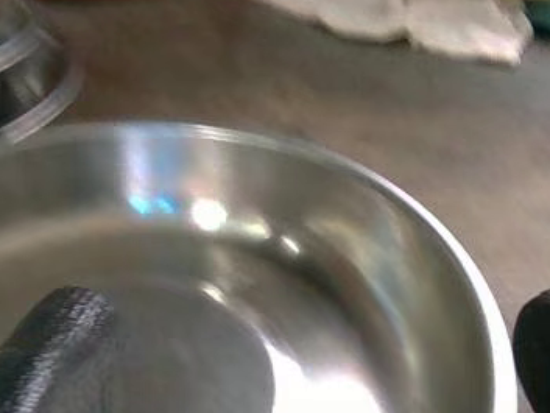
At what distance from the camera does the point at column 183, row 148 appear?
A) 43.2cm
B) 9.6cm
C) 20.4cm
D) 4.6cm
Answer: C
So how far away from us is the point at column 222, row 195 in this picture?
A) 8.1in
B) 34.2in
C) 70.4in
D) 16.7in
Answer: A
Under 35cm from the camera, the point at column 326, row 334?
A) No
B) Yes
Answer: B
